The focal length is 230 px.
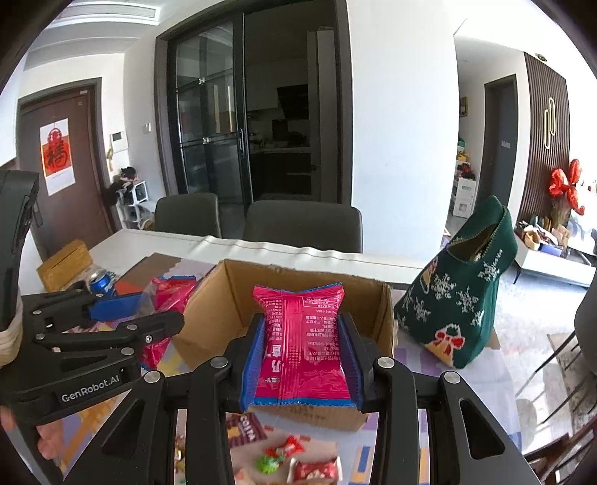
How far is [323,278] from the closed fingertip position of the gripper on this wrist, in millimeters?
160

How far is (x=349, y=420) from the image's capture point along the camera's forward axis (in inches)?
7.86

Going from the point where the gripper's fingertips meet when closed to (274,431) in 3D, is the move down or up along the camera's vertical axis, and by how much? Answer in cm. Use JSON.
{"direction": "down", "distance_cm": 19.3}

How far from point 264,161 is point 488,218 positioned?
3437 millimetres

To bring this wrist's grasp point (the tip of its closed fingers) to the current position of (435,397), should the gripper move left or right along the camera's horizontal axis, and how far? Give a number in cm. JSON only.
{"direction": "right", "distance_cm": 4.7}

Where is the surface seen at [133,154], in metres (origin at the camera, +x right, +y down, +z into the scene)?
(-1.609, -0.977, 1.595)

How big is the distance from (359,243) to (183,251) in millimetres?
551

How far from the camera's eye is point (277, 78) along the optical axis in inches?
103.91

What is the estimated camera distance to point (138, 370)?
7.8 cm

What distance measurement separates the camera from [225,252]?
0.66 metres

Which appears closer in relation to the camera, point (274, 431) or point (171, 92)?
point (274, 431)

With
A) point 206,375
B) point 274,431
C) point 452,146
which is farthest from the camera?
point 452,146

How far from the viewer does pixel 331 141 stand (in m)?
1.33

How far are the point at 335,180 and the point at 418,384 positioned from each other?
4.947 feet

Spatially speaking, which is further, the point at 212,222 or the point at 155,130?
the point at 155,130

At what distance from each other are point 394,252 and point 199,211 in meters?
1.15

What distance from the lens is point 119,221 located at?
1.72 metres

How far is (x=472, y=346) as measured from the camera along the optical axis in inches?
9.92

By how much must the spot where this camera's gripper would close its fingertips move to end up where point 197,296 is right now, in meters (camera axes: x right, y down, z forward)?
(-0.132, 0.013, 0.138)

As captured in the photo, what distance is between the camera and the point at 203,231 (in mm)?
858

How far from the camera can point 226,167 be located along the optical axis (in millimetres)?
1568

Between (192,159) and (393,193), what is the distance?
1544 mm

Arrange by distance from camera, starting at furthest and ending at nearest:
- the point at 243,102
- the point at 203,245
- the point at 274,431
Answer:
the point at 243,102, the point at 203,245, the point at 274,431

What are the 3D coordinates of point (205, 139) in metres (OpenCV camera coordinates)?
(-0.737, -0.897, 1.479)

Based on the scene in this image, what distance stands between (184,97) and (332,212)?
1674 mm

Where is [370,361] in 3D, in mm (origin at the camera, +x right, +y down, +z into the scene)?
(27, 41, 80)

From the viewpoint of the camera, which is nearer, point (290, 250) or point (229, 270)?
point (229, 270)
